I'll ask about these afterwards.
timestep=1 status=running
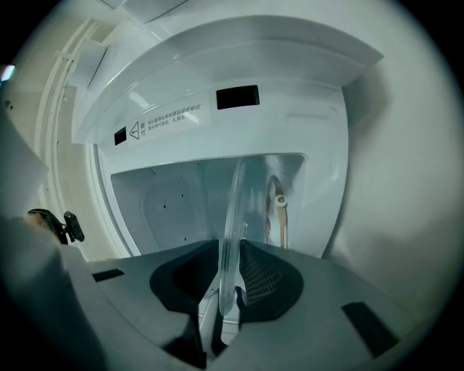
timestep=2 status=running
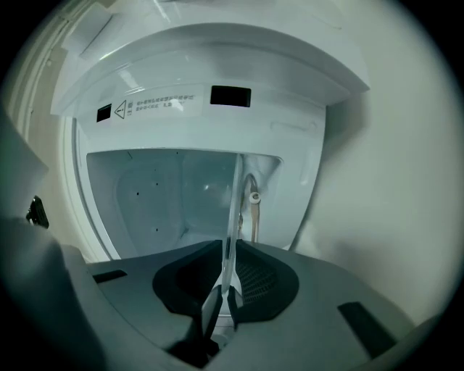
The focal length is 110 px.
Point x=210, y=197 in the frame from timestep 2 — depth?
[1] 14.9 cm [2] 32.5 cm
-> 2
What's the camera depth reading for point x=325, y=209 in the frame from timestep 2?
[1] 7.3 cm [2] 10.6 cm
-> 1
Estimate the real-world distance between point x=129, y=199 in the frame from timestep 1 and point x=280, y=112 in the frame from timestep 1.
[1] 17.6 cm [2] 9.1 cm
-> 1
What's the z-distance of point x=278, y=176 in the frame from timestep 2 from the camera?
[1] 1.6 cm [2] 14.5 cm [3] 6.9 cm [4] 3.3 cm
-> 3
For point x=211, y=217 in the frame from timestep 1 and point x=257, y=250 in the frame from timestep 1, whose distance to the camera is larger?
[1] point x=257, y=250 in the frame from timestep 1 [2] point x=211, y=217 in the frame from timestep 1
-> 2
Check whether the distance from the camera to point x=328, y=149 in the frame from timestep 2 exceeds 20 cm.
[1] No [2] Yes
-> 1
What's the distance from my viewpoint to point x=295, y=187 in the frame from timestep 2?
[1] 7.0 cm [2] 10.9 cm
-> 1
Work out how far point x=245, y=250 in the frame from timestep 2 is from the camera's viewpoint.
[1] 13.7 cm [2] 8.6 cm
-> 2
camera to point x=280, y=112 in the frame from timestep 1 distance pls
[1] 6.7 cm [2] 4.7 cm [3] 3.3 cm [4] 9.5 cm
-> 2
